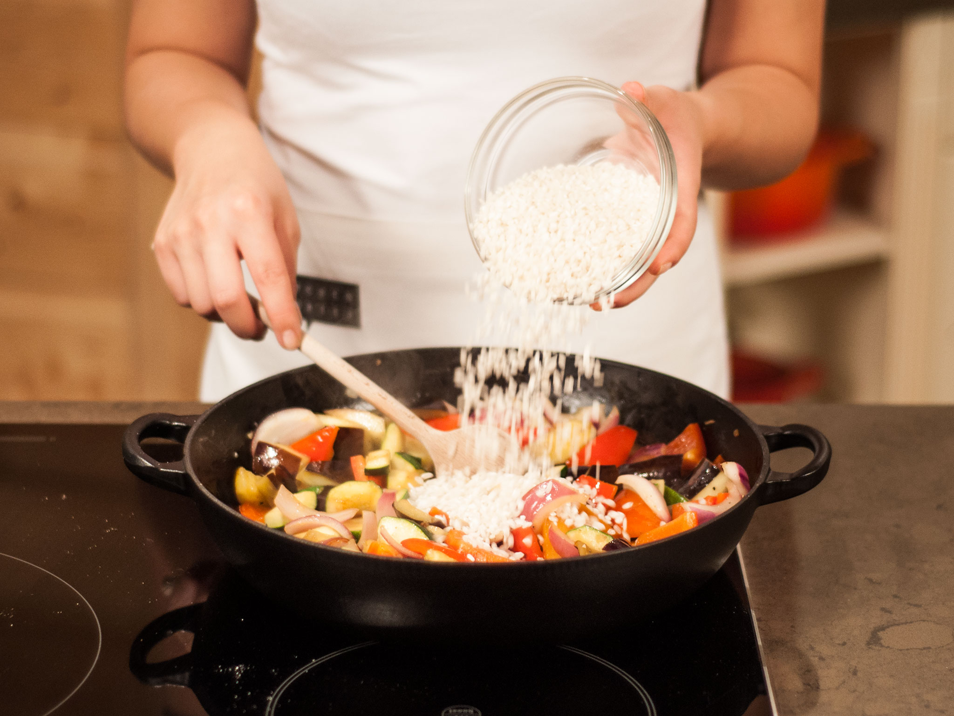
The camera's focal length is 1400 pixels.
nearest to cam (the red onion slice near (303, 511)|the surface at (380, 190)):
the red onion slice near (303, 511)
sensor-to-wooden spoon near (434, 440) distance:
77.8 cm
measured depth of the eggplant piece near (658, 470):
75.8 cm
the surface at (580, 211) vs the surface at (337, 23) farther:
the surface at (337, 23)
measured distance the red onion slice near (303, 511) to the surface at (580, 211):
21.9 cm
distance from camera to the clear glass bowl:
87.3 cm
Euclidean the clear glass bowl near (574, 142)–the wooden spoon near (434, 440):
22.1 cm
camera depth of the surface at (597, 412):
80.5 cm
